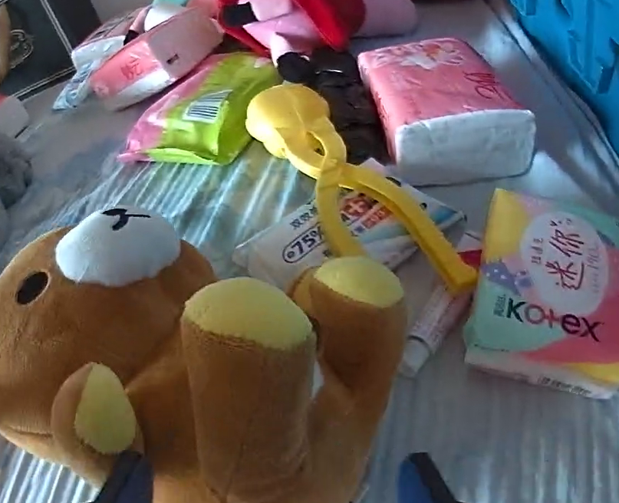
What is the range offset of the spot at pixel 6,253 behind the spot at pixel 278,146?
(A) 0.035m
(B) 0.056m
B
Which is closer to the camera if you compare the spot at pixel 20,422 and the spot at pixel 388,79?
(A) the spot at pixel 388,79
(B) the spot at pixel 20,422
B
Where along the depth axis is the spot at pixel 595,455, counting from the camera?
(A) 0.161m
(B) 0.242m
A
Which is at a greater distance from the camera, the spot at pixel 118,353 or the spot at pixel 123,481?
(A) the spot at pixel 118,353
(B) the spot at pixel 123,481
A
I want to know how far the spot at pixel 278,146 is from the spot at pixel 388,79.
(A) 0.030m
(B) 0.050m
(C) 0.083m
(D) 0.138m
C
